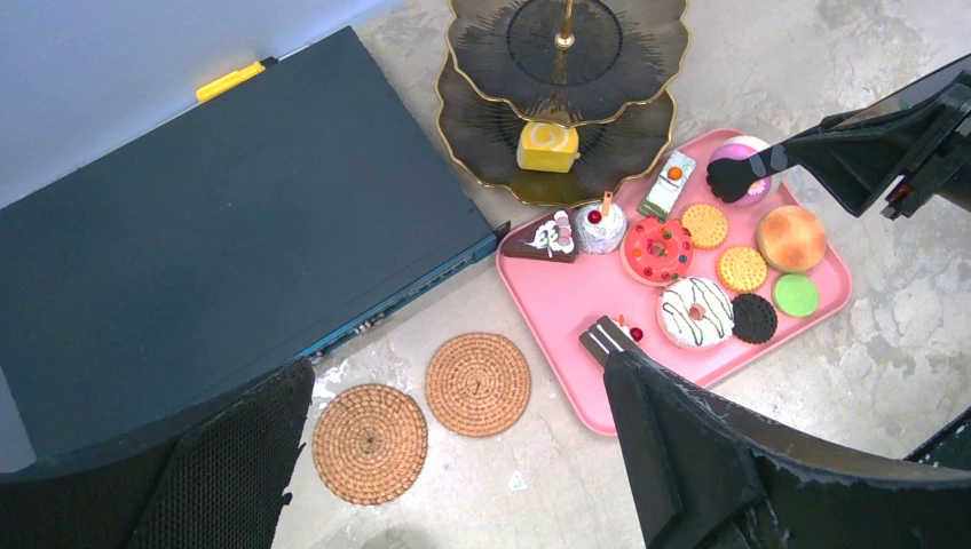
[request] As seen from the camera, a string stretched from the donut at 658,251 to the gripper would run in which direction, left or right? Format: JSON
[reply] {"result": "left"}
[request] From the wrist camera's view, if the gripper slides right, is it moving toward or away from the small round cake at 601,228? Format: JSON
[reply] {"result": "toward"}
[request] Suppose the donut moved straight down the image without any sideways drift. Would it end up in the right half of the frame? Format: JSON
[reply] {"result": "yes"}
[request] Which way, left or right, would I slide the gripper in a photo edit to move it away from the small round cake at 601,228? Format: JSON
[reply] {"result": "left"}
